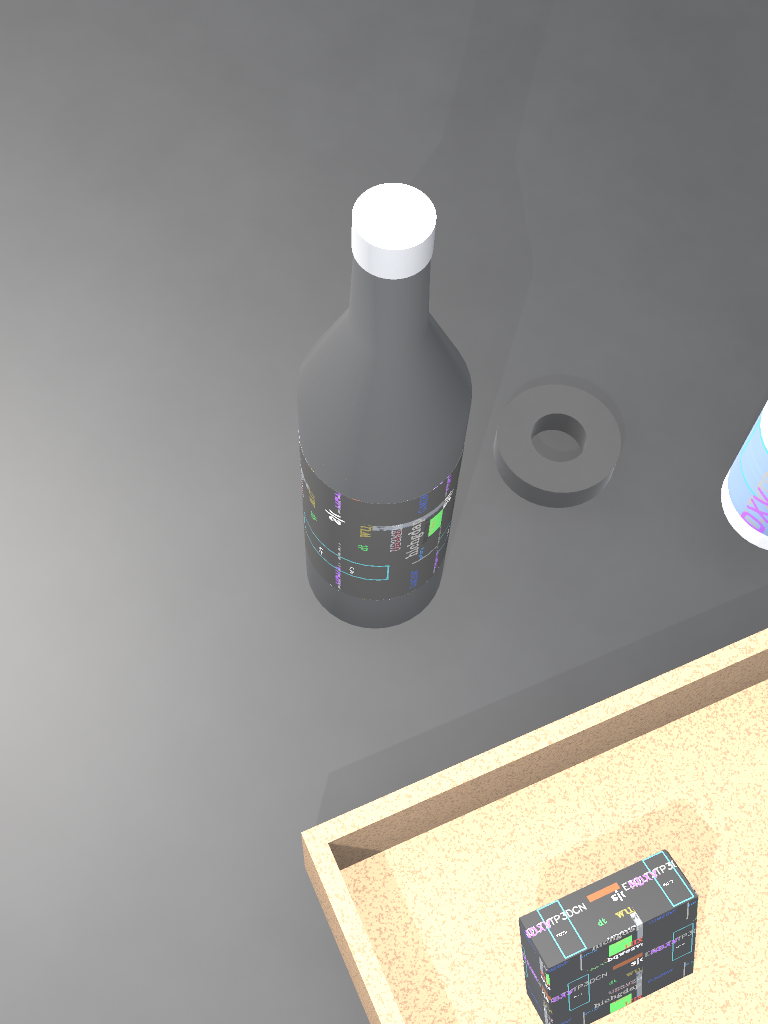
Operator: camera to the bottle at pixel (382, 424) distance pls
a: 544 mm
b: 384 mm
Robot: a: 544 mm
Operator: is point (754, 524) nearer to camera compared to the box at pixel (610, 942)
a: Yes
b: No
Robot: b: No
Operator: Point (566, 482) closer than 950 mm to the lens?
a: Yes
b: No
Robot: a: Yes
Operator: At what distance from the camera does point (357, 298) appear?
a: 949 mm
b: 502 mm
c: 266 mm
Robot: b: 502 mm
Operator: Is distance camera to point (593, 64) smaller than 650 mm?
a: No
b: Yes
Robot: a: No
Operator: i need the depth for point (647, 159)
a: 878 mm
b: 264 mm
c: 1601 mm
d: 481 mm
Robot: a: 878 mm
